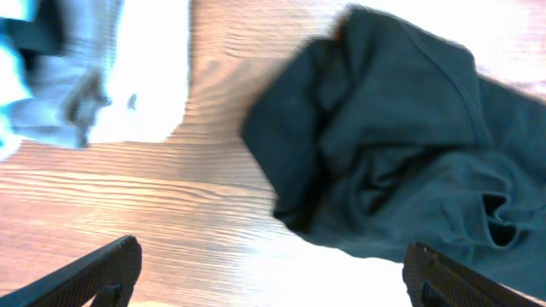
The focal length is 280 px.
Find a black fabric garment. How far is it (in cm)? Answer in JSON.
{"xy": [397, 145], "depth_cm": 24.1}
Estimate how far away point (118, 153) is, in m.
0.294
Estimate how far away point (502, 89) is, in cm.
22.6
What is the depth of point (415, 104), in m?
0.230
